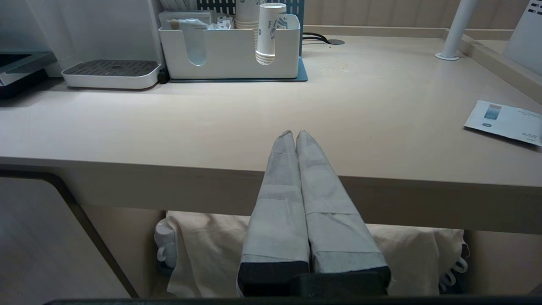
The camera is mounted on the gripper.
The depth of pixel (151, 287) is 70.0 centimetres.
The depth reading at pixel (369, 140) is 40.6 centimetres.
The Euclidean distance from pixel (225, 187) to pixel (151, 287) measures 50.2 centimetres.
